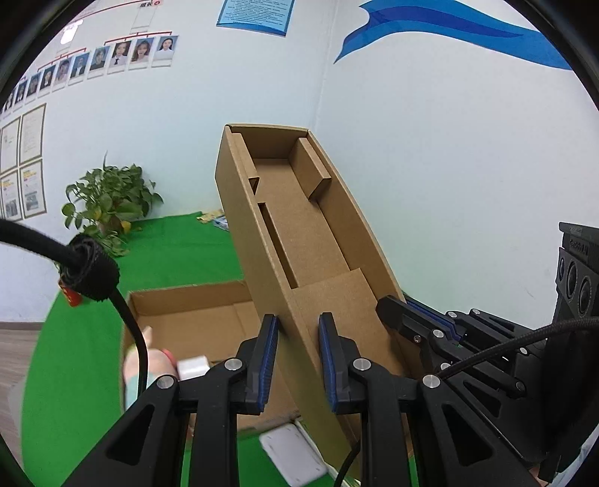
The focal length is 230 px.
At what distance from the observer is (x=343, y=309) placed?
0.520 ft

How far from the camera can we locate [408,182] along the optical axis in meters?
0.74

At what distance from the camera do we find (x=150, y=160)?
3.034 ft

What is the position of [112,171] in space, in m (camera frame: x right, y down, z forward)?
(-0.952, -0.447, 0.822)

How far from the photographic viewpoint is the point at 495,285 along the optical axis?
48.8cm

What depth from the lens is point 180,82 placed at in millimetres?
785

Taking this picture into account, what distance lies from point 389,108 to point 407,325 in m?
0.94

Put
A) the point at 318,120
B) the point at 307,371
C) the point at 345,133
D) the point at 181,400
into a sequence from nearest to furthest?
1. the point at 181,400
2. the point at 307,371
3. the point at 345,133
4. the point at 318,120

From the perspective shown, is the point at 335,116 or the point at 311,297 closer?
the point at 311,297

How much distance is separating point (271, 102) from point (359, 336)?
128.4 centimetres

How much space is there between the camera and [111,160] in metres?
0.81

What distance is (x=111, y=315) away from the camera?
510 mm

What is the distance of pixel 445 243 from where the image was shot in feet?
2.10

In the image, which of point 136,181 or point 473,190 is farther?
point 136,181

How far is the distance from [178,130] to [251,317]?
38.71 inches

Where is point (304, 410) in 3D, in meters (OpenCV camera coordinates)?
(0.004, 0.097, 0.124)

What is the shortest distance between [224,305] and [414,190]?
29.03 inches

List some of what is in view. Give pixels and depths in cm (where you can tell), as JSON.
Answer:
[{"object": "larger open cardboard box", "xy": [195, 318], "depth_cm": 57.9}, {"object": "plush toy", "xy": [150, 371]}, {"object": "long open cardboard tray box", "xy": [296, 225], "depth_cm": 19.1}]
